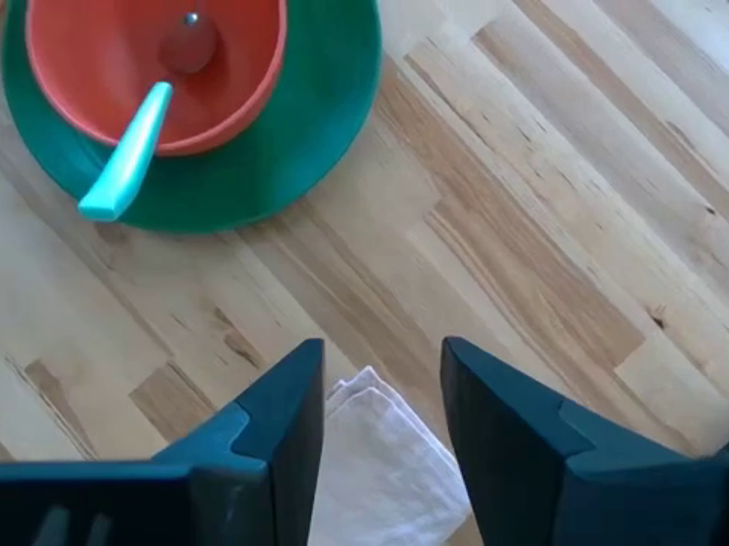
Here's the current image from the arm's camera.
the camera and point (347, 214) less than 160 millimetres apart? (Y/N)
N.
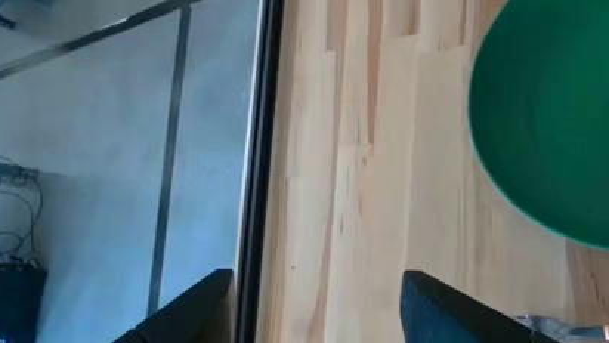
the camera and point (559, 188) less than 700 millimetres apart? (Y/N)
Y.
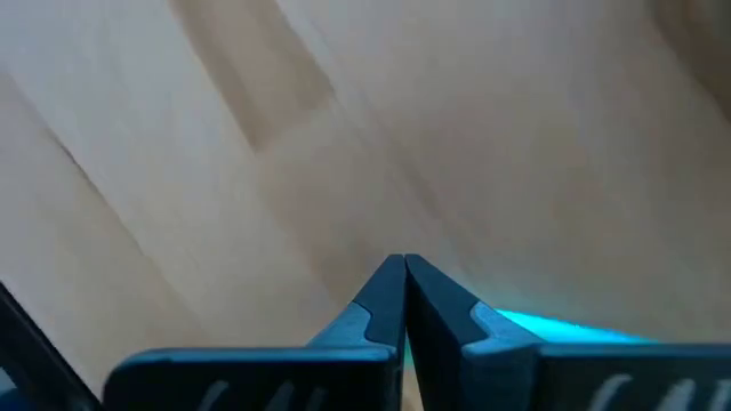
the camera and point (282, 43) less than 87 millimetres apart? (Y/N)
N.
